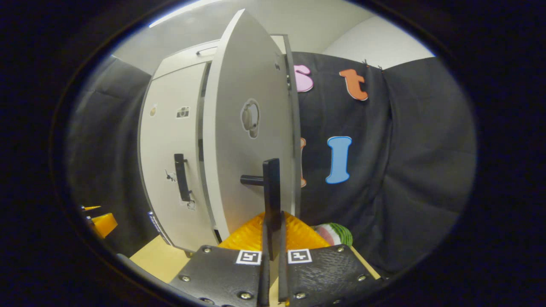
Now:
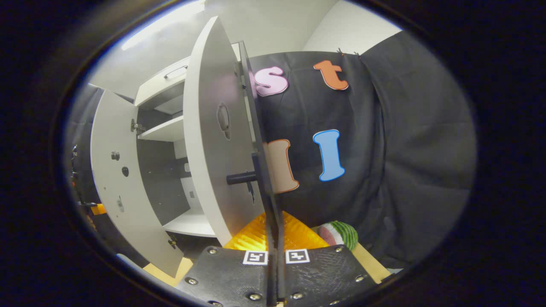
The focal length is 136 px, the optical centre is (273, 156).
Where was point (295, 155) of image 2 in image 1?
[307, 155]
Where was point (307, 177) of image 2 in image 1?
[315, 177]
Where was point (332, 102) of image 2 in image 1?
[350, 110]
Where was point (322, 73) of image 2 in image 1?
[346, 81]
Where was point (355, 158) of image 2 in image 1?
[361, 167]
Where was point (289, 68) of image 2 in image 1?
[316, 69]
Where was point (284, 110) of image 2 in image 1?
[305, 109]
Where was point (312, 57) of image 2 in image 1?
[340, 64]
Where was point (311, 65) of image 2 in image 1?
[337, 70]
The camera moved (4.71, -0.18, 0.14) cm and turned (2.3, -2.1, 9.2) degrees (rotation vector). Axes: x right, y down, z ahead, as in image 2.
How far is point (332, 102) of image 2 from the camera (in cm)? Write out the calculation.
Match in image 1: (350, 110)
Lens distortion: too large to triangulate
Depth ≈ 33.3 cm
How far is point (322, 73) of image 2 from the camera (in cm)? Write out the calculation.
Match in image 1: (346, 81)
Lens distortion: too large to triangulate
Depth ≈ 32.6 cm
